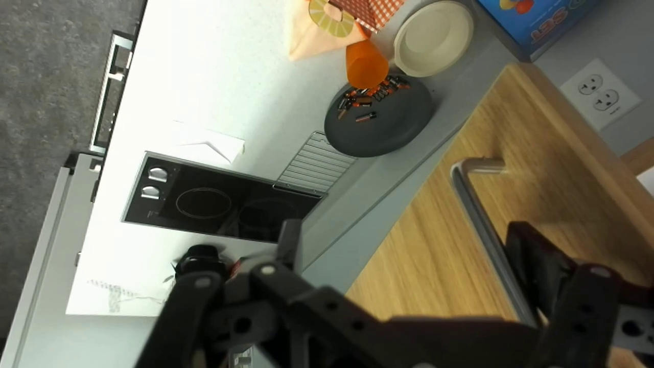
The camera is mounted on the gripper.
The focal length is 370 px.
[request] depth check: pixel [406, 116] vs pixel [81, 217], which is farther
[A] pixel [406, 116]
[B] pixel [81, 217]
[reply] [B] pixel [81, 217]
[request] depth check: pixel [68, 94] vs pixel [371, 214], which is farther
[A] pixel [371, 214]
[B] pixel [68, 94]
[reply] [B] pixel [68, 94]
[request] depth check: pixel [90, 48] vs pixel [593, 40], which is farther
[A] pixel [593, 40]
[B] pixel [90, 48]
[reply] [B] pixel [90, 48]
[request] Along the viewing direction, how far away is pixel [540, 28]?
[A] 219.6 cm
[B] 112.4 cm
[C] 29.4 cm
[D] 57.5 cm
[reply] [D] 57.5 cm
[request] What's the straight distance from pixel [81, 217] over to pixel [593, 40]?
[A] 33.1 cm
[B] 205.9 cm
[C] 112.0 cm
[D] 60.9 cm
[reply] [B] 205.9 cm
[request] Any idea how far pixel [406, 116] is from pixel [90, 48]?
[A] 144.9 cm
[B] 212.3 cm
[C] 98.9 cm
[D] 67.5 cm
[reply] [A] 144.9 cm
